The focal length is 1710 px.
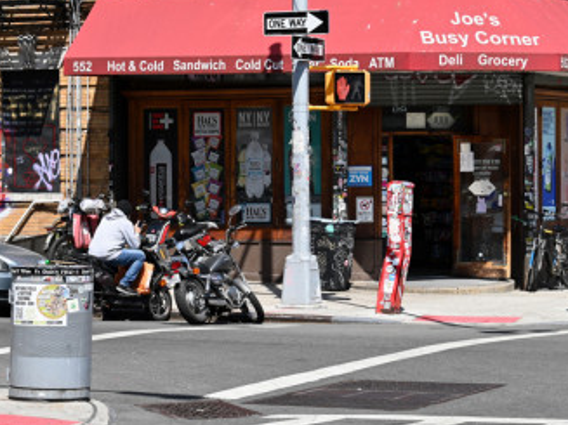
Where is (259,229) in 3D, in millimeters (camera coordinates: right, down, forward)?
(-394, 282, 27907)

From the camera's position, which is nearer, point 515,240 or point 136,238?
point 136,238

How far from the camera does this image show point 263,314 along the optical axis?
71.3 ft

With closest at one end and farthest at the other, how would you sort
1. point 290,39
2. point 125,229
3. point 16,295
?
point 16,295, point 125,229, point 290,39

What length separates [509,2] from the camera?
26.3 m

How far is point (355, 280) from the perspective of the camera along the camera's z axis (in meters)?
27.3

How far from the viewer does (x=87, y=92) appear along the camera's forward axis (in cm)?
2895

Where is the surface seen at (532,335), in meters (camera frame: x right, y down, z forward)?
(2.92, 1.45, 20.02)

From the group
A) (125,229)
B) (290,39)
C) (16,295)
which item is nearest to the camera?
(16,295)

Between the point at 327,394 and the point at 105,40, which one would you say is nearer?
the point at 327,394

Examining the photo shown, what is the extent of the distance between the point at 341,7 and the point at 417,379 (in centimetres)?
1142

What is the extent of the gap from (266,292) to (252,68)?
134 inches

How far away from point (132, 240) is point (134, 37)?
606cm

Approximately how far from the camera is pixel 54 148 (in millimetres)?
29116

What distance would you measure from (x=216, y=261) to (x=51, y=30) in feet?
30.4

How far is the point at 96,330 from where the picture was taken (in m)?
20.6

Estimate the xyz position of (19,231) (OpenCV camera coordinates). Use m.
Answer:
(-4.42, 0.32, 29.03)

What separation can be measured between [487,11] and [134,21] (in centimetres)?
575

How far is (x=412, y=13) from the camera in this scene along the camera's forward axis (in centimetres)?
2538

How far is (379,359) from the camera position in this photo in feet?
56.8

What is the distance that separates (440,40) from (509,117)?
127 inches

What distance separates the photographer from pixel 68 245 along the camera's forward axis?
25.4m

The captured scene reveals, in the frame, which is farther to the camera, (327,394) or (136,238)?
(136,238)
